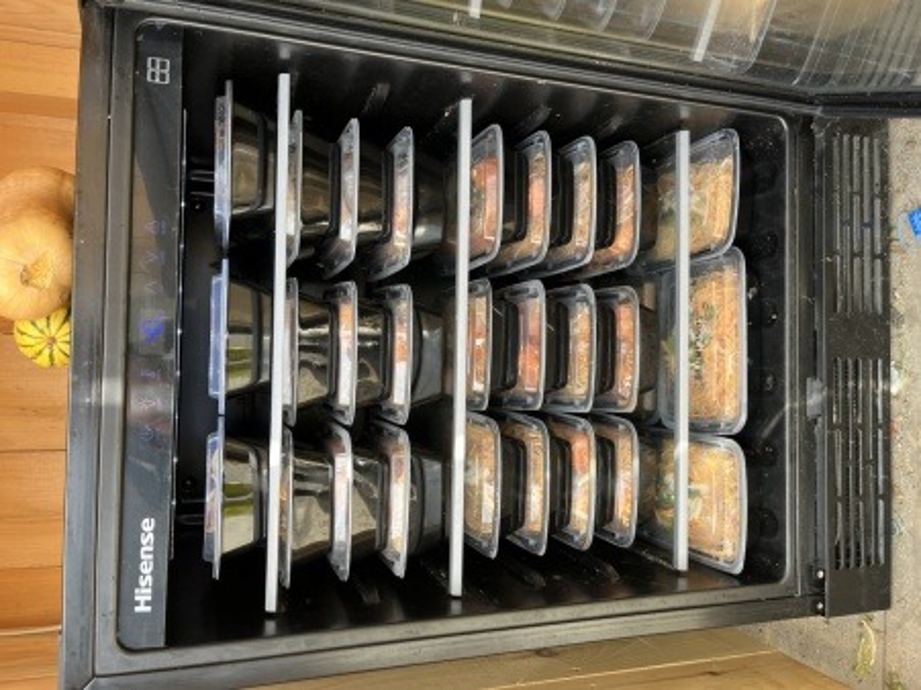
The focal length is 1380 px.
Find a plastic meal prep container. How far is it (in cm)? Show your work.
Pixel: (709, 346)
Opposite edges: (705, 431), (713, 258)
Apparent span = √((713 − 705)² + (431 − 258)²) = 173 px
Real span ≈ 15.5 cm
Distance from the camera = focal length × real span ÷ apparent span = 1380 × 15.5 ÷ 173 = 123.6 cm
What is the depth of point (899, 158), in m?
1.214
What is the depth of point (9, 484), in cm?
131.9
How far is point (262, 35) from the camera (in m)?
1.023
